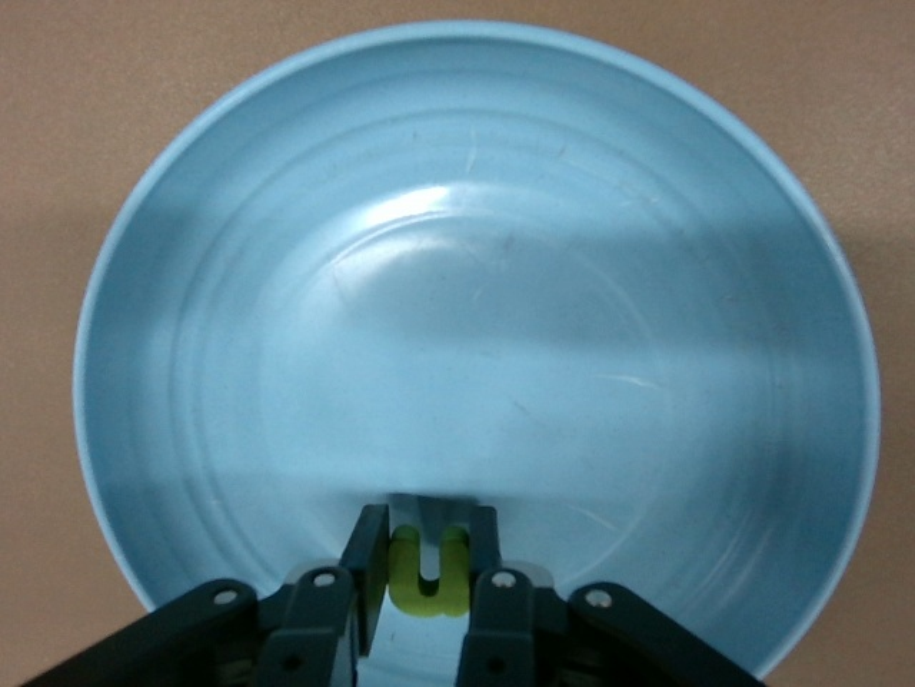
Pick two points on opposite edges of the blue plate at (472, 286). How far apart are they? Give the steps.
Actual span ~ 18.6 cm
Opposite edges: (87, 288), (877, 378)
Apparent span = sqrt((877 - 87)**2 + (378 - 288)**2) = 795 px
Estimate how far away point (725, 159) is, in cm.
12.0
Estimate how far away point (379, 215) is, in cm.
14.7
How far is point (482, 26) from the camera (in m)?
0.11
